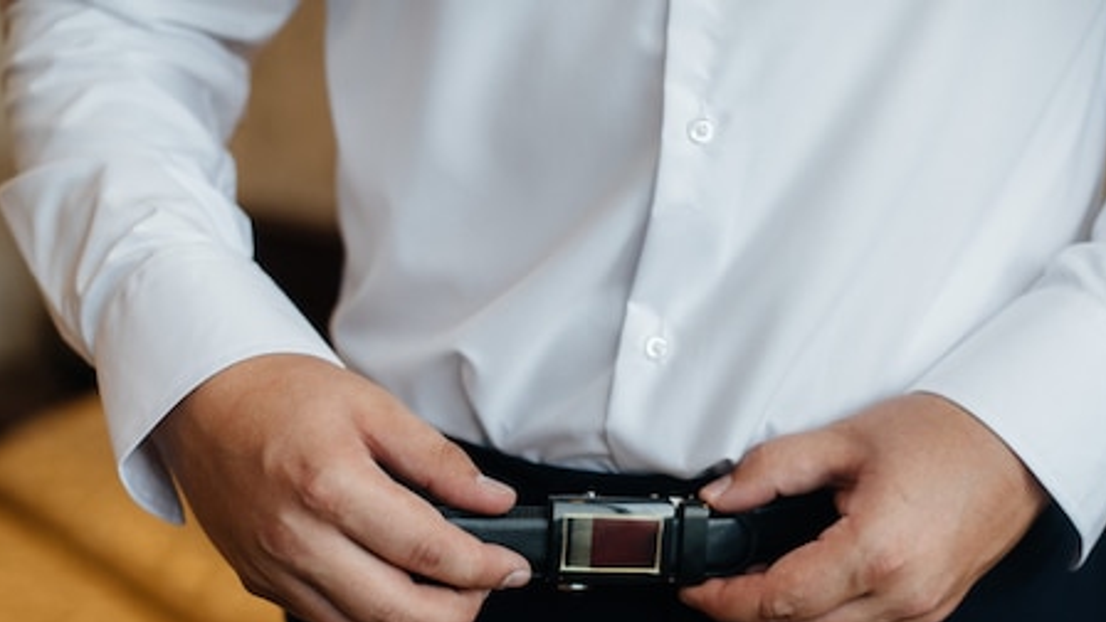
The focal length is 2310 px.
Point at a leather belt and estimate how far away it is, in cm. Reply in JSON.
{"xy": [645, 536], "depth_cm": 102.7}
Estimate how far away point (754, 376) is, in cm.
110.8
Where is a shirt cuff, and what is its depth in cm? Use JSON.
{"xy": [1062, 398], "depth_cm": 105.5}
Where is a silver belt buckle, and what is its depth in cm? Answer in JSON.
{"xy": [625, 541], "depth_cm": 102.6}
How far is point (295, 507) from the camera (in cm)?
102.5
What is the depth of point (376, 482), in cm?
100.9
